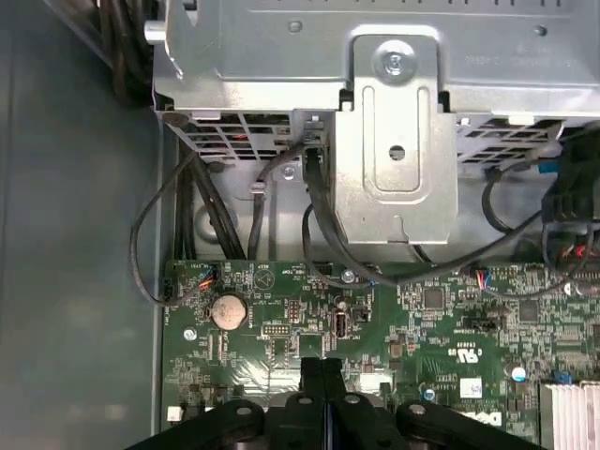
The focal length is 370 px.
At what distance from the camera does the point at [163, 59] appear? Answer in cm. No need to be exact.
15cm
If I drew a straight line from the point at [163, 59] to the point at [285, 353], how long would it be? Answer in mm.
167mm
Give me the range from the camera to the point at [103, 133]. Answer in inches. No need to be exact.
6in
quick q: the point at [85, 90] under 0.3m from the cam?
Yes
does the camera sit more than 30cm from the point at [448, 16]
No
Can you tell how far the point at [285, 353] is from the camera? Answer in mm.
222mm
